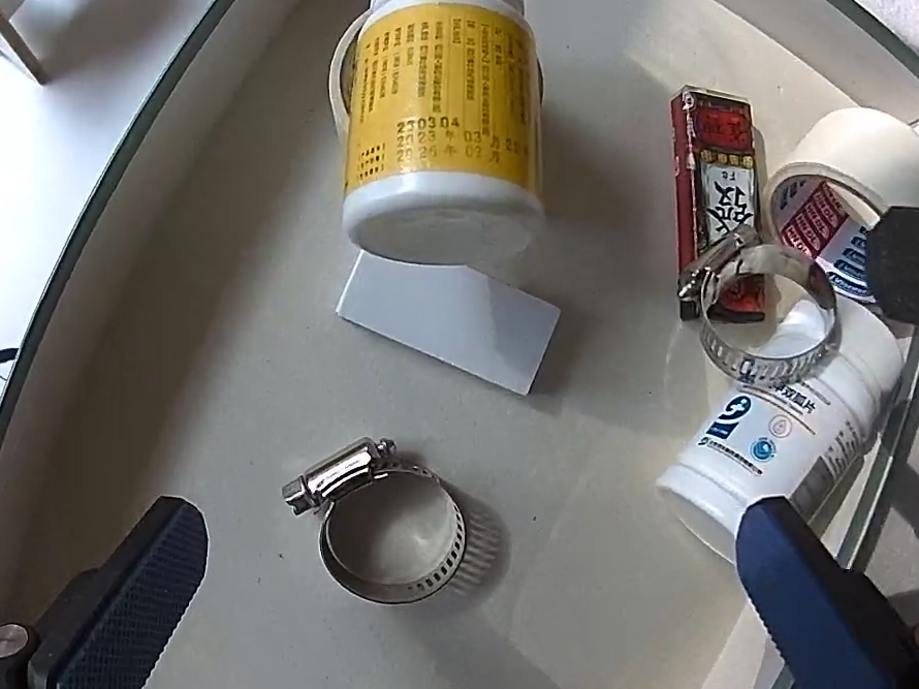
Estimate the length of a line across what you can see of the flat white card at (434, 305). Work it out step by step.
Actual size ≈ 4.9 cm
Endpoints: (352, 270), (545, 354)
Size in pixels = √((545 − 352)² + (354 − 270)²) = 210 px
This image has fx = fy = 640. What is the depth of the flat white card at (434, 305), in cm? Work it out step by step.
Depth = focal length × actual size / size in pixels = 640 × 4.9 / 210 = 14.9 cm
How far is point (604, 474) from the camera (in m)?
0.161
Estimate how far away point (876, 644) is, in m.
0.062
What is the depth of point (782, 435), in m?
0.132
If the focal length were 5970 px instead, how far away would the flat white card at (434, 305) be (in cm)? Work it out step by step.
Depth = focal length × actual size / size in pixels = 5970 × 4.9 / 210 = 139.3 cm
